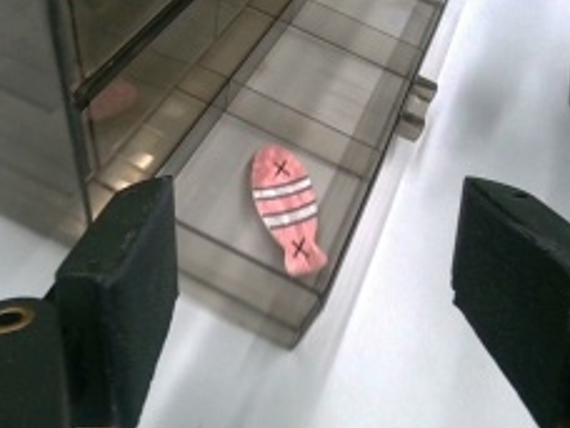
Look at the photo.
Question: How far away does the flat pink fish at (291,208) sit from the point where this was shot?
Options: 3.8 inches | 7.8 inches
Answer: 7.8 inches

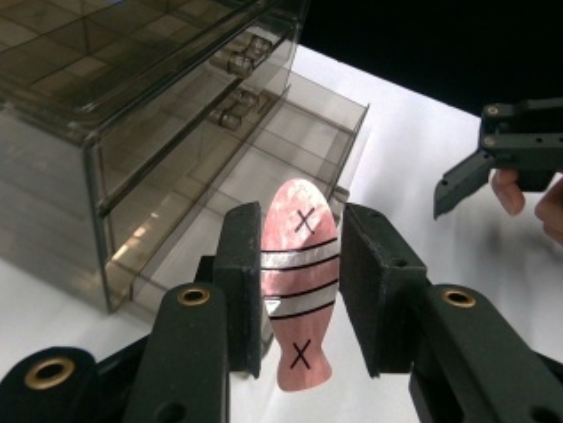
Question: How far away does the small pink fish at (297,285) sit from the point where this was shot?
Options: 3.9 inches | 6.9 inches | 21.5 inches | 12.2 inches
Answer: 3.9 inches

